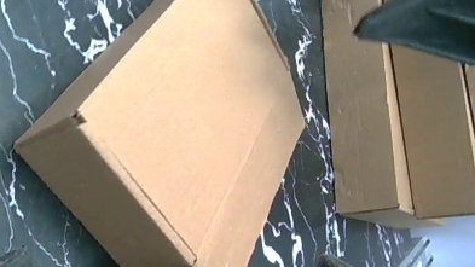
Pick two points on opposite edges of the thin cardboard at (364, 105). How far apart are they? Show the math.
Real size ≈ 6.7 cm
Opposite edges: (329, 112), (396, 100)
Size in the image = √((396 − 329)² + (112 − 100)²) = 68 px
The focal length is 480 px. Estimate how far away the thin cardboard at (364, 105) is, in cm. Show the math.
Distance from the camera = focal length × real size ÷ size in the image = 480 × 6.7 ÷ 68 = 47.3 cm
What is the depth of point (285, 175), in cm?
42.0
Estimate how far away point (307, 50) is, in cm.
49.0
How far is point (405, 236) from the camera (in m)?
0.663
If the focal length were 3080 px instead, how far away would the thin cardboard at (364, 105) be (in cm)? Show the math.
Distance from the camera = focal length × real size ÷ size in the image = 3080 × 6.7 ÷ 68 = 303.5 cm
